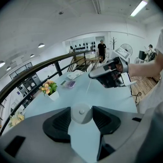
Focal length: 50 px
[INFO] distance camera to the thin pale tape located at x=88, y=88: 0.38 meters.
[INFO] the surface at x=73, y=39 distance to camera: 3.58 meters.
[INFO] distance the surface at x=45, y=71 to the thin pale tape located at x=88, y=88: 5.87 meters.
